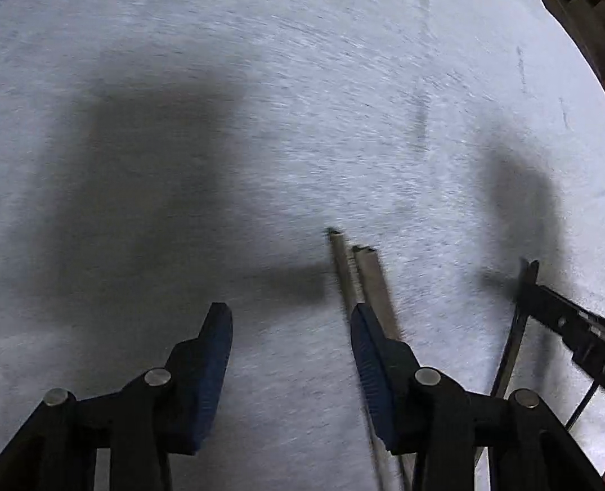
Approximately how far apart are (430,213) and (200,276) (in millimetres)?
119

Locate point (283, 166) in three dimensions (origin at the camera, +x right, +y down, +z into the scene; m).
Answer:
(-0.008, -0.036, 0.155)

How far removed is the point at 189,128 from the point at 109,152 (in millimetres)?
39

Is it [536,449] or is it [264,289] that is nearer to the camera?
[536,449]

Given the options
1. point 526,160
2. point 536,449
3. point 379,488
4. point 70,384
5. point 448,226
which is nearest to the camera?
point 536,449

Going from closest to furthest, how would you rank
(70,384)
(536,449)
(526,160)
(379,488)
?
(536,449) < (70,384) < (379,488) < (526,160)

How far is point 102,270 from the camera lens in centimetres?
12.6

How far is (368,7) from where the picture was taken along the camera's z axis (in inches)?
7.64

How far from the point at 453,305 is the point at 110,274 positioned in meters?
0.166

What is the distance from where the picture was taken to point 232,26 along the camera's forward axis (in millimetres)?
161

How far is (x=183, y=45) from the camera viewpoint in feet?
0.497

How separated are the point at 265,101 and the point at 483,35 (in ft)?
0.725

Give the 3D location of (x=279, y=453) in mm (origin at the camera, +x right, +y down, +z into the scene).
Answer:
(-9, 93, 133)

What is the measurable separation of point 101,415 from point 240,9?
20.6 cm

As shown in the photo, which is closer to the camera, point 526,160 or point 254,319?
point 254,319

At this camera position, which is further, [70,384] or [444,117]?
[444,117]

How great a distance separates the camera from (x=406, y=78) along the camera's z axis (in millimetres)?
188

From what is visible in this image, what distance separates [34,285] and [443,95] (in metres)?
0.249

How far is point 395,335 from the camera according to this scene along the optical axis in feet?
0.515

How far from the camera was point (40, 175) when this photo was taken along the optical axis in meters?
0.122

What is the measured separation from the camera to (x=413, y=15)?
0.674ft

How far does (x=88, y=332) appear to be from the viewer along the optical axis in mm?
120

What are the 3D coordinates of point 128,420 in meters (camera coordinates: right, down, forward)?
(-0.039, 0.040, 0.064)
